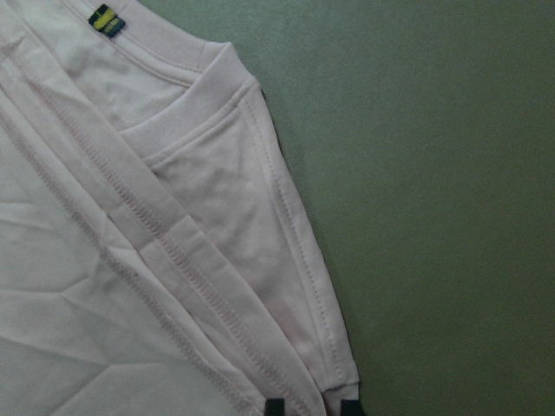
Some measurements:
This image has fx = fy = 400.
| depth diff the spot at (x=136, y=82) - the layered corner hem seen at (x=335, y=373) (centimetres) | 3 |
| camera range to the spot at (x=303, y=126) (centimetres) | 17 |
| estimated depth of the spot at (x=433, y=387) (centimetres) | 15 |
